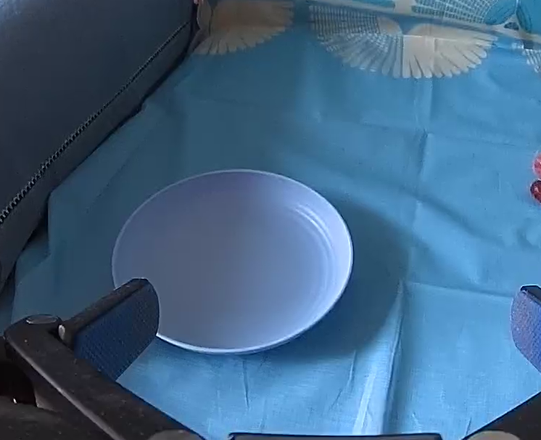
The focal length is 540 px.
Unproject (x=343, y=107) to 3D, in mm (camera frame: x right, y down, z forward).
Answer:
(83, -128, 611)

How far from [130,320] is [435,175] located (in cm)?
45.5

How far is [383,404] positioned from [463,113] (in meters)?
0.374

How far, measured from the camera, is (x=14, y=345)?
85 millimetres

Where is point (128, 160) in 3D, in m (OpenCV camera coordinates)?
(-0.151, -0.060, 0.561)

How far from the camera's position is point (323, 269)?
435 millimetres

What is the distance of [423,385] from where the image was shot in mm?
366

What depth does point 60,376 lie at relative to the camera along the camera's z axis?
0.077 meters

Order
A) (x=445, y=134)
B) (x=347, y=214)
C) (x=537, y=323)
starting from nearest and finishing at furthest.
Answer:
(x=537, y=323) < (x=347, y=214) < (x=445, y=134)

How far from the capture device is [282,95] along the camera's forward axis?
63.3cm

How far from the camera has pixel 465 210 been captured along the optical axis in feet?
1.596

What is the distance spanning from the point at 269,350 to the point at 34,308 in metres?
0.191

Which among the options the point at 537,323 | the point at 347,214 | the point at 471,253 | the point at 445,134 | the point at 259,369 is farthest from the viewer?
the point at 445,134

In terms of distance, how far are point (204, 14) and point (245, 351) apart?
1.805ft

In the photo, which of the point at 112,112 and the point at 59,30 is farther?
the point at 112,112

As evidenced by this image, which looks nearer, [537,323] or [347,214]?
[537,323]

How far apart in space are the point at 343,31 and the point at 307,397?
533mm

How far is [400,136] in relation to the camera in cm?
56.8

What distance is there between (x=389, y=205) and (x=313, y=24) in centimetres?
36.2

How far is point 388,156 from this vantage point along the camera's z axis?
54.9 cm

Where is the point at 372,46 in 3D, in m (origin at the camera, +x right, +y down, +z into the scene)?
(0.136, -0.234, 0.699)

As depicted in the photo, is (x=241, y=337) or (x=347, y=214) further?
(x=347, y=214)

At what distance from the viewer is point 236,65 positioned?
693 mm
